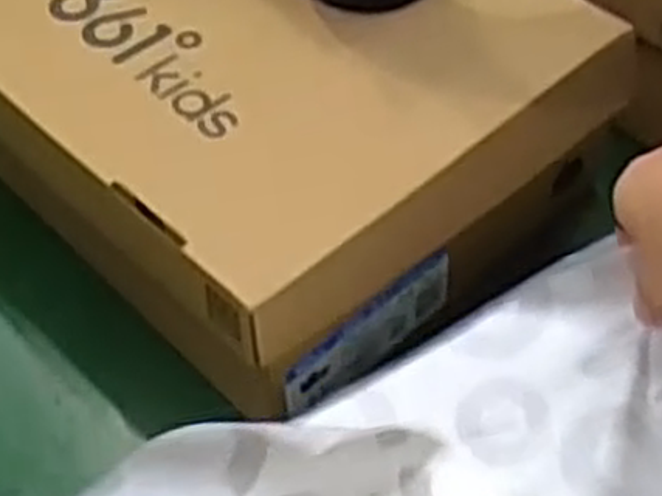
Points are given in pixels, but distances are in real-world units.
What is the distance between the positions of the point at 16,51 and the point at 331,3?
147mm

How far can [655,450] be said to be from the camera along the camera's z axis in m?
0.43

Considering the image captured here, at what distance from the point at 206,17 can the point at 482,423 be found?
0.764 ft

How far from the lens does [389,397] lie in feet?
1.45

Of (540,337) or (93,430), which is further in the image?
(93,430)

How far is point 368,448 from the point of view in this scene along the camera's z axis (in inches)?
16.25

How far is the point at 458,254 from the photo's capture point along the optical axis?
554 mm

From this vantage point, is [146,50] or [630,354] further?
[146,50]

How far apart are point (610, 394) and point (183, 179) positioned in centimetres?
19.0

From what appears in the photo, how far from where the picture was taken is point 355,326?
52.1 centimetres

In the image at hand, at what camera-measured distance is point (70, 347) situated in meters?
0.57

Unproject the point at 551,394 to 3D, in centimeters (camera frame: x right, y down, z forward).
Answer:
(8.3, 5.5, 44.5)

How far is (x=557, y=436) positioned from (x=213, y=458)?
126 mm

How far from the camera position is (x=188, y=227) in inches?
18.41

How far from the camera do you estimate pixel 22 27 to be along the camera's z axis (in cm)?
53.7

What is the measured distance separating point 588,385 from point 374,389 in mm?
80

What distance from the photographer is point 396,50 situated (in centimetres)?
52.3

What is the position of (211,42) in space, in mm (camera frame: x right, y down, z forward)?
(-55, -95, 532)

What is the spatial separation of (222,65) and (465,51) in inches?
4.30

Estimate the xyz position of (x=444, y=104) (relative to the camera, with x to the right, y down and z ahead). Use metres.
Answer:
(0.049, -0.062, 0.502)

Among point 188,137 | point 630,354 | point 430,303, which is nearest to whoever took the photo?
point 630,354

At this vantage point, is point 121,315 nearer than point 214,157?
No

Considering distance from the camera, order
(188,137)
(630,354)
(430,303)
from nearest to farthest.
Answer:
1. (630,354)
2. (188,137)
3. (430,303)
